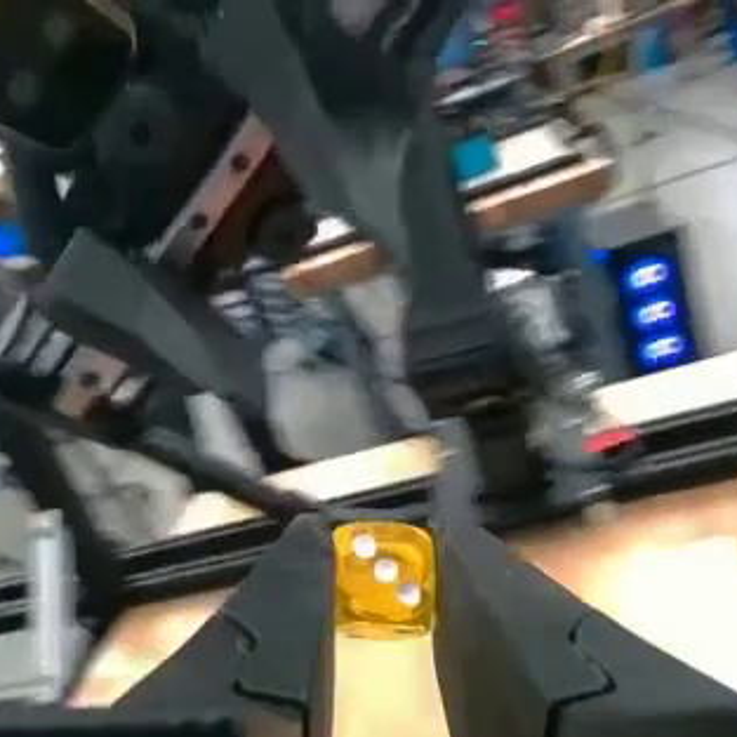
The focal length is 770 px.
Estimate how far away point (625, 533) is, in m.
0.494
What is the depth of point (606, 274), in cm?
217.2
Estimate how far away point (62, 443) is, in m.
0.622
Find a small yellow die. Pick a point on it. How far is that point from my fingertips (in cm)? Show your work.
Where the fingertips would meet: pixel (390, 551), depth ≈ 10.9 cm
Small yellow die: pixel (382, 580), depth ≈ 9.1 cm
Ahead = object depth − fingertip depth = 9.1 − 10.9 = -1.8 cm
Right of the fingertips ≈ -0.3 cm
Down from the fingertips ≈ 0.0 cm
Distance = √(ahead² + right² + down²) = √((-1.8)² + (-0.3)² + 0.0²) = 1.8 cm
